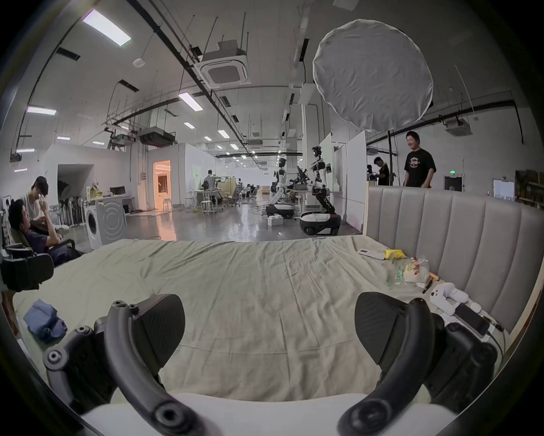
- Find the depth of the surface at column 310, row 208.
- 4.82 meters
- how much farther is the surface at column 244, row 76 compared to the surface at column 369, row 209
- 1.60 meters
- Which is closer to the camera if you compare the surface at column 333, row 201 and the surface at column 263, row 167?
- the surface at column 333, row 201
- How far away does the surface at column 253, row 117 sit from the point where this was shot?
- 6.66 meters
